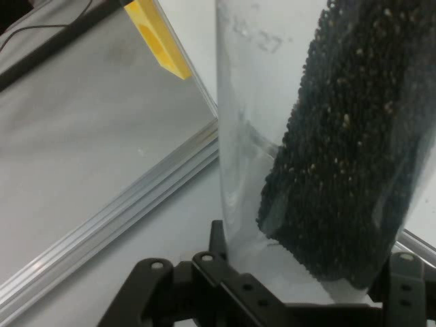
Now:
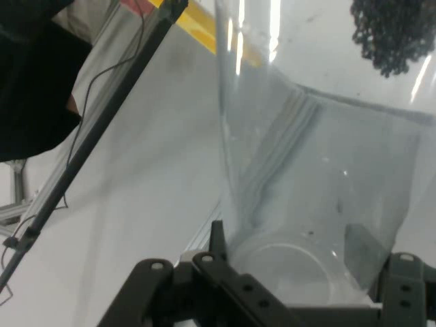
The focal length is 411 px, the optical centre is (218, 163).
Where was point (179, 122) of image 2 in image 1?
[98, 113]
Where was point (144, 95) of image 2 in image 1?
[71, 74]
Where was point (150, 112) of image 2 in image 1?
[72, 94]
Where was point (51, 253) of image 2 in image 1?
out of view
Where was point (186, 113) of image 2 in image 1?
[109, 106]
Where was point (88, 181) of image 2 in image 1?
out of view
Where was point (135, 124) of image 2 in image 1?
[51, 100]
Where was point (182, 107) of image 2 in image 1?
[106, 99]
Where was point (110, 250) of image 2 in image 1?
out of view
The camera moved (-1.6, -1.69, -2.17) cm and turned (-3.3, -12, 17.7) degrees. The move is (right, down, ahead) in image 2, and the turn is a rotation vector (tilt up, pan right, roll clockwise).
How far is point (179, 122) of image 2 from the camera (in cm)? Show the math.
Match in image 1: (98, 113)
Lens distortion: small
Without the rotation = (98, 113) rotated by (3.3, 12, -17.7) degrees = (173, 116)
Shift in x = 173 − 179 = -6 px, too small to triangulate
Depth ≈ 142.0 cm
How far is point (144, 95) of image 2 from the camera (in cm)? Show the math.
Match in image 1: (71, 74)
Lens distortion: small
Without the rotation = (71, 74) rotated by (3.3, 12, -17.7) degrees = (138, 89)
Shift in x = 138 − 144 = -6 px, too small to triangulate
Depth ≈ 172.2 cm
